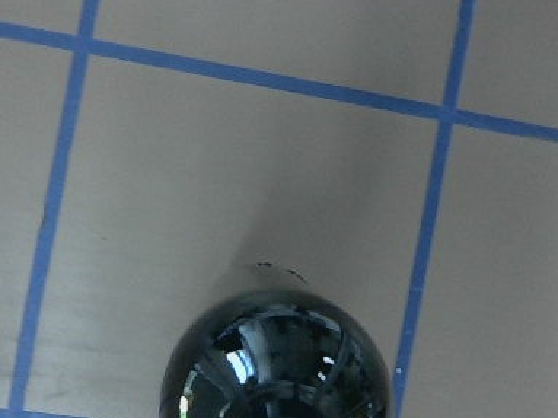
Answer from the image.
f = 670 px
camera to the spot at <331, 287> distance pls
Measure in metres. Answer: About 0.444 metres from the camera.
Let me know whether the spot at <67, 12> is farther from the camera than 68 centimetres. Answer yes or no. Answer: No.
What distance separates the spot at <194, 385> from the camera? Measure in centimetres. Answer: The spot at <194, 385> sits about 19.2 centimetres away.
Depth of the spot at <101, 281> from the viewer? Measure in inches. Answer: It's about 16.6 inches away.
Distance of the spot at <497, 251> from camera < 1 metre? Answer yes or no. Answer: Yes.
